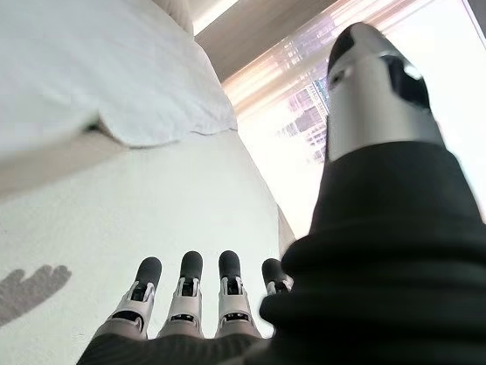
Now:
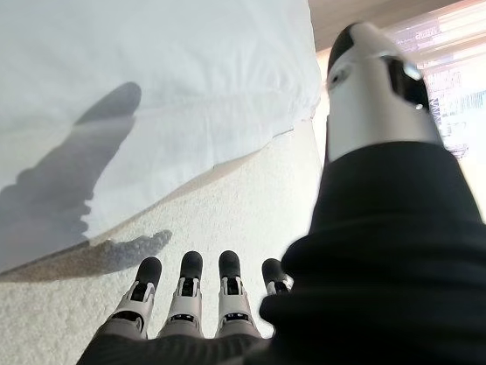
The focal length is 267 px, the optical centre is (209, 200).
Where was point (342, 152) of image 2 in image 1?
on the gripper
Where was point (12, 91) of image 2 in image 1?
out of view
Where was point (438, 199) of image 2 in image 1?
on the gripper
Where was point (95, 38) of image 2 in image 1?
out of view
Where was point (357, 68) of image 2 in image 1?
on the gripper
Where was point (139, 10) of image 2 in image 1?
out of view
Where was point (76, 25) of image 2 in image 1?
out of view
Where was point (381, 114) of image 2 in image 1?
on the gripper
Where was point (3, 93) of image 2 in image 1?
out of view
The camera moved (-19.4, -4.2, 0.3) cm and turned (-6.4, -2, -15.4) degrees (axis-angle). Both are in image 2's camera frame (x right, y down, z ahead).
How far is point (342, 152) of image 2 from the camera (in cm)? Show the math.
Same point in image 1: it moves with the camera, so can't triangulate
Estimated depth: about 6.1 cm
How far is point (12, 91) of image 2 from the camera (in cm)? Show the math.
Same point in image 1: out of view, so can't triangulate
Estimated depth: about 11.5 cm
